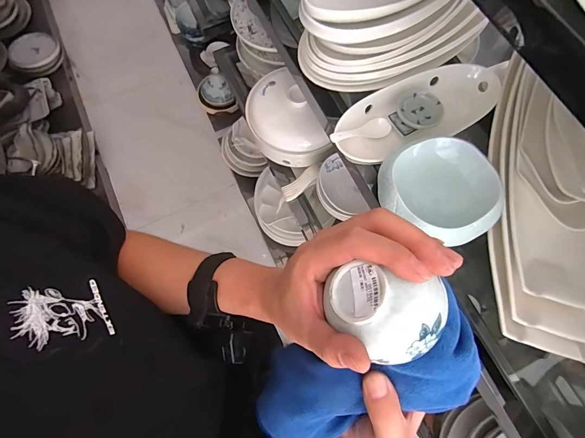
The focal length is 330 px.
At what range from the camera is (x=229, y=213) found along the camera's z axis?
5.284ft

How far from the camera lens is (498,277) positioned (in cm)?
53.1

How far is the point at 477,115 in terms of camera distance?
66.2 centimetres

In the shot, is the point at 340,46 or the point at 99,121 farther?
the point at 99,121

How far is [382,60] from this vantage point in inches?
23.49

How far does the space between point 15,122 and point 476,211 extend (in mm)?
2049

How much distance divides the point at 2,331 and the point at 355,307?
202mm

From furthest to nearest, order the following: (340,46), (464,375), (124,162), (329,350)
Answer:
(124,162) → (340,46) → (464,375) → (329,350)

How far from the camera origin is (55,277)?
9.13 inches

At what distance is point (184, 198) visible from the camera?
5.580 feet

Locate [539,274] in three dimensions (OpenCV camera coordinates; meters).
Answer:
(0.386, 0.086, 0.519)

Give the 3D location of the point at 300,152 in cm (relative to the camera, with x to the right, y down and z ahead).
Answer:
(2.3, -18.3, 91.5)

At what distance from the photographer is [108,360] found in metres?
0.23

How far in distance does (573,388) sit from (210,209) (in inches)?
64.91

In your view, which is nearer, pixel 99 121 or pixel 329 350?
pixel 329 350

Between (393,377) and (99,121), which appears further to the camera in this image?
(99,121)

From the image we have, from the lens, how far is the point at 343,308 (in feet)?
0.69

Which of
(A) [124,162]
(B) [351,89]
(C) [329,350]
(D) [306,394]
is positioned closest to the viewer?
(C) [329,350]

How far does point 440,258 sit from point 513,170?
19.24 inches

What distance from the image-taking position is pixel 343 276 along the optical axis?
0.22 m

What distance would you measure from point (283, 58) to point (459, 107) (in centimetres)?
52.7

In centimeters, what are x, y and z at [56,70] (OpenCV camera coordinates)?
(-129.4, -81.3, 181.9)

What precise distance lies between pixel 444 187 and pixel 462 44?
301 mm
